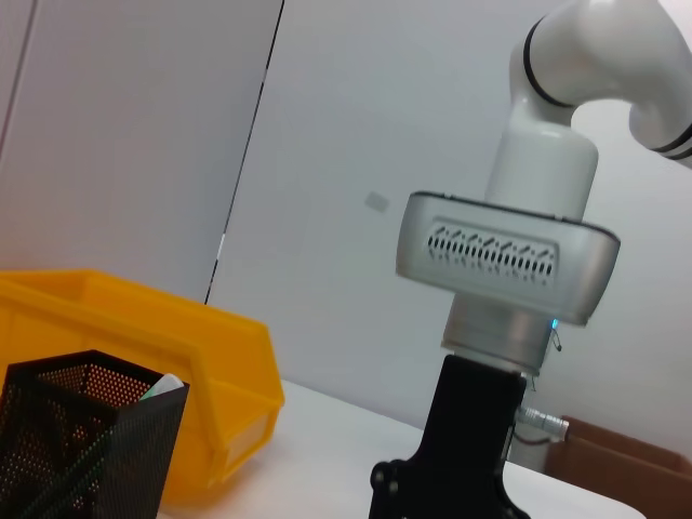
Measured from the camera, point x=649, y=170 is 2.465 m away.
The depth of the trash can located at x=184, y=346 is 0.450 m.
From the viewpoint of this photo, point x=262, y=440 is 0.548 m away.
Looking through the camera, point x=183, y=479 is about 0.458 m away.
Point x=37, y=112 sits 0.551 m from the camera.
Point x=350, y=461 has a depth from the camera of 0.649 m.
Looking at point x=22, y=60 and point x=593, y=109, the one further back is point x=593, y=109.
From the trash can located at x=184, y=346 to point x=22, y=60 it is 0.270 m.
